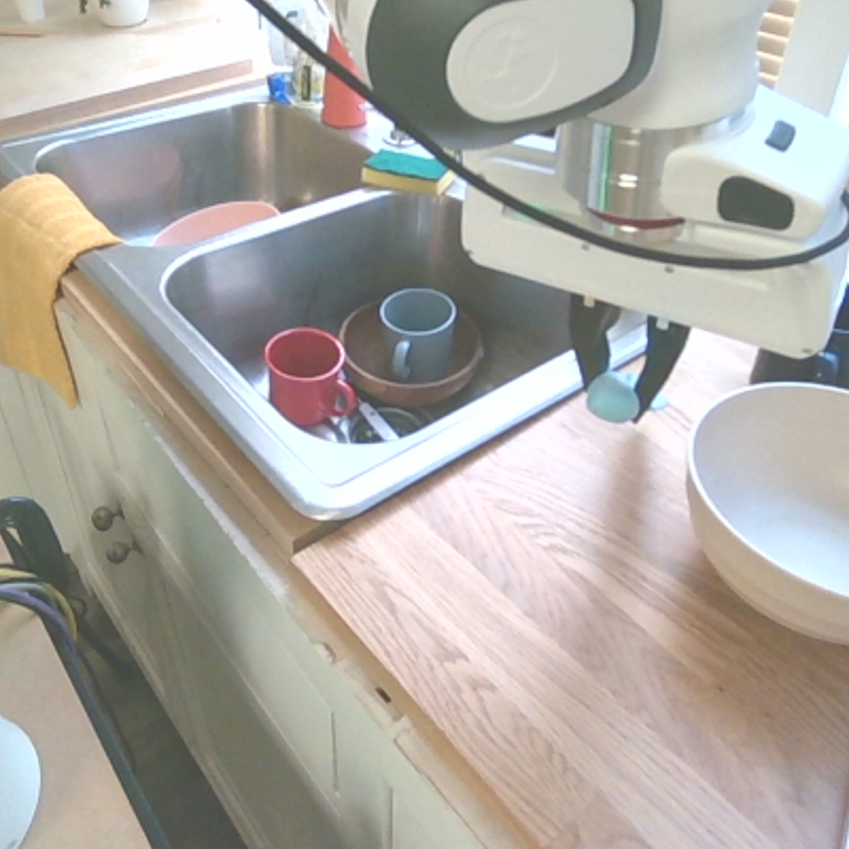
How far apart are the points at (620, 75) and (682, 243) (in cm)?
12.5
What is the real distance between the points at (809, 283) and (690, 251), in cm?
5.5
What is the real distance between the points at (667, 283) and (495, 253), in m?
0.10
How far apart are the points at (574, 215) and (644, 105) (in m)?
0.10
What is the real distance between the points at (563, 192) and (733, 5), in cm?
12.8
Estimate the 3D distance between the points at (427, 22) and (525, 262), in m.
0.21
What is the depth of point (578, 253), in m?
0.44
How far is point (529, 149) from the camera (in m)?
0.43
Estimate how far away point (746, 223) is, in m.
0.36
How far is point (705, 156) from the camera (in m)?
0.35
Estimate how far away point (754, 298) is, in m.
0.40
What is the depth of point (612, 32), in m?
0.29
